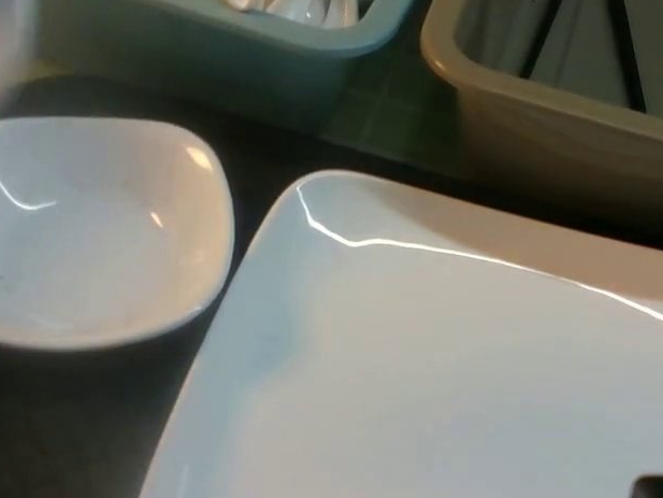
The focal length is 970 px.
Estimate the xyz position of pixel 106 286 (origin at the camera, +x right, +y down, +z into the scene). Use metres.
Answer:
(-0.096, 0.016, 0.424)

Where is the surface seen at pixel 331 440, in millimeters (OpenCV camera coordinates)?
(0, 76, 386)

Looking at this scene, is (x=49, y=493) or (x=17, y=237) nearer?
(x=49, y=493)

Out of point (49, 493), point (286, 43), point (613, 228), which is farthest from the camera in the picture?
point (613, 228)

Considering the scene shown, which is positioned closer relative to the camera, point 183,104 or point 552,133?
point 552,133

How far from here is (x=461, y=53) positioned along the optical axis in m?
0.413

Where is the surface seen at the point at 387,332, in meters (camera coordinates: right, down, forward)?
(0.024, 0.036, 0.421)

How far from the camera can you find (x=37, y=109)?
48.2 centimetres

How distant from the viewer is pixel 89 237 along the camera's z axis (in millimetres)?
440

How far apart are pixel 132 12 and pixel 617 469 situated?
0.287 meters

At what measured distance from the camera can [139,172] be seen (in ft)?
1.459

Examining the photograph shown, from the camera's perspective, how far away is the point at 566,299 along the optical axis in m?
0.439

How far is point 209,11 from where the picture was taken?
41.7 centimetres

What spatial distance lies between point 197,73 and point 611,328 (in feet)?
0.748

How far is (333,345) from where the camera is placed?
41.5 cm

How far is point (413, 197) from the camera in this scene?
450 mm

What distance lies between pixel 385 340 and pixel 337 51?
0.124 metres

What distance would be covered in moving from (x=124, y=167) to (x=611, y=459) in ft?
0.810

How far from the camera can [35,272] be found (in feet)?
1.392

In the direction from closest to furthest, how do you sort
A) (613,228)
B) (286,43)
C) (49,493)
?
(49,493)
(286,43)
(613,228)

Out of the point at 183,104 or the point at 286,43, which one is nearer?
the point at 286,43

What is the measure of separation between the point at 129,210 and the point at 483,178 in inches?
6.55

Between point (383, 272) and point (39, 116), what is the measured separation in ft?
0.597
